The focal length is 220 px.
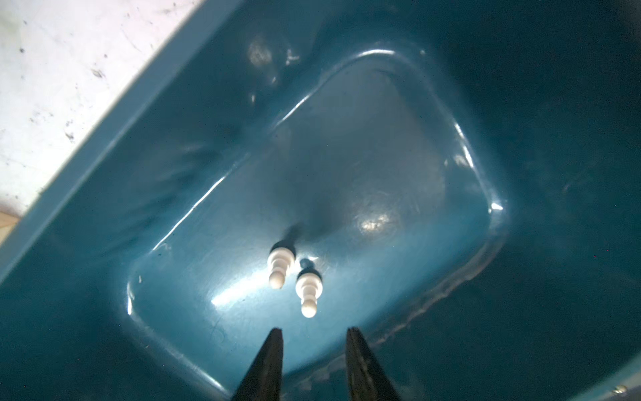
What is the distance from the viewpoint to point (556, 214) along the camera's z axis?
10.2 centimetres

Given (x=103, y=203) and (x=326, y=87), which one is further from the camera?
(x=326, y=87)

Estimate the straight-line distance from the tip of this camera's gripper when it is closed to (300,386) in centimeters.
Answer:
9.1

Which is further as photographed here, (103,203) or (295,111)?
(295,111)

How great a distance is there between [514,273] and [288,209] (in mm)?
125

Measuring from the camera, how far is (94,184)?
6.0 centimetres

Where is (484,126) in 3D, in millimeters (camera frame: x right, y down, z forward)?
(81, -38, 107)

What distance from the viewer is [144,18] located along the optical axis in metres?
0.101

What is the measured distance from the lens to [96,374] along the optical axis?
0.381ft

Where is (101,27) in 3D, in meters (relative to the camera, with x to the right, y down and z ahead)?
(-0.096, -0.078, 0.102)

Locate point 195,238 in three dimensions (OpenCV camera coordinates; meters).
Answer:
(-0.066, 0.014, 0.126)

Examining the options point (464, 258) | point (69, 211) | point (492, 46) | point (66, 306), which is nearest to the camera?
point (69, 211)

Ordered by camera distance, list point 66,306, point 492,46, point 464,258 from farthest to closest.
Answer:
point 464,258
point 66,306
point 492,46

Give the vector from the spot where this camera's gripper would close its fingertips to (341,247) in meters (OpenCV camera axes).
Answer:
(0.017, -0.031, 0.036)

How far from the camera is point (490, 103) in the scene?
97 millimetres

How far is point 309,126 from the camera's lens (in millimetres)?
111

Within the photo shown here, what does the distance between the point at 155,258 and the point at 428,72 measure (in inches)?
6.67

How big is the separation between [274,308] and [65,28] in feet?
0.543

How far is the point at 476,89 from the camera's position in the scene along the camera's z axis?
98 millimetres

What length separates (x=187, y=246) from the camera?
0.127 m

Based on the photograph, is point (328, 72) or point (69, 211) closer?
point (69, 211)

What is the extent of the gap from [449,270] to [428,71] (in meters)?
0.104

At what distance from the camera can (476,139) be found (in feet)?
0.372

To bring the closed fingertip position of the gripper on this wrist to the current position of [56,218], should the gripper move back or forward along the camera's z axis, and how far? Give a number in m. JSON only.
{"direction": "back", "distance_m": 0.035}

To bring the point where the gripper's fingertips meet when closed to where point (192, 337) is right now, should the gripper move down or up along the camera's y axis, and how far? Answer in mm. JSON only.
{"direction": "down", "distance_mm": 25}

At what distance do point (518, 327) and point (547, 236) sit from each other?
4.4cm

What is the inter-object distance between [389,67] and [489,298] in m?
0.125
